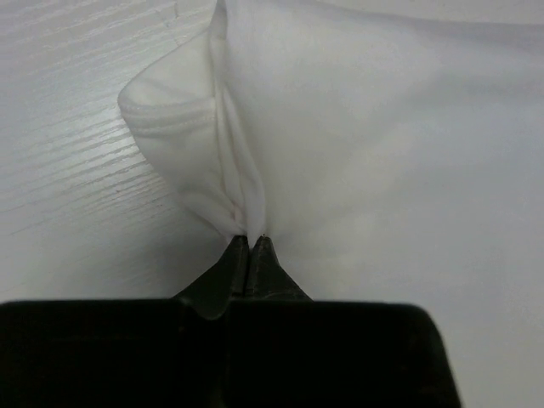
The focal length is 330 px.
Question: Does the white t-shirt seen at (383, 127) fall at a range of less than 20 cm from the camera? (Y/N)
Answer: Y

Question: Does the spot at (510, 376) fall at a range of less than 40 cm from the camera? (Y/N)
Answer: Y

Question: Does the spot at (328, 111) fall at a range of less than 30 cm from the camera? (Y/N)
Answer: Y

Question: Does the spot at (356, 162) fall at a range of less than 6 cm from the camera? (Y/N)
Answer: N

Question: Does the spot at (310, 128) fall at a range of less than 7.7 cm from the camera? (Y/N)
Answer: N

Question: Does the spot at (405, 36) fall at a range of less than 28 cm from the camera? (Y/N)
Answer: Y

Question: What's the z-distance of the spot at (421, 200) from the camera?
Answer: ~17 cm

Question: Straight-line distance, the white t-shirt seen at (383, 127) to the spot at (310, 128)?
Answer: ~4 cm

